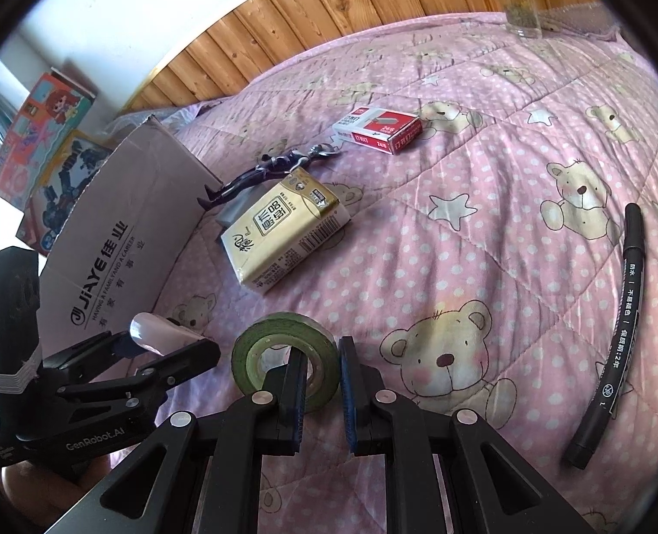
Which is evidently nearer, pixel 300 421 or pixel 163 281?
pixel 300 421

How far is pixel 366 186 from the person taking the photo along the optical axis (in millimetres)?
170

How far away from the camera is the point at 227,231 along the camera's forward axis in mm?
174

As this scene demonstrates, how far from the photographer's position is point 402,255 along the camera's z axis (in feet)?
0.436

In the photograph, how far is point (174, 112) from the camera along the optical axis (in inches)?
24.19

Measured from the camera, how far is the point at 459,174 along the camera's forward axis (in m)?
0.141

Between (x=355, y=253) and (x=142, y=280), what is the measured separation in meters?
0.204

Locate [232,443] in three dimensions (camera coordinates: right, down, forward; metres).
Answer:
(-0.024, 0.044, 0.053)

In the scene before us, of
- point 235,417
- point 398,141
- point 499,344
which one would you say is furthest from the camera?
point 398,141

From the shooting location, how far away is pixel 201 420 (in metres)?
0.066

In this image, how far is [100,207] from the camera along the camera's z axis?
16.3 cm

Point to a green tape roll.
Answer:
(280, 332)

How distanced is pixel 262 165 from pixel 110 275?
0.169 m

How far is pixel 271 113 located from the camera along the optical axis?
33.5 centimetres

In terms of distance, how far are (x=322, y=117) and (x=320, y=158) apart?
0.083 m

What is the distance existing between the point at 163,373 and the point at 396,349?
113mm

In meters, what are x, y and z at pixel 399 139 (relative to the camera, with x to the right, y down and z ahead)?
(0.050, -0.088, 0.166)

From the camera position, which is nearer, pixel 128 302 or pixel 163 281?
pixel 128 302
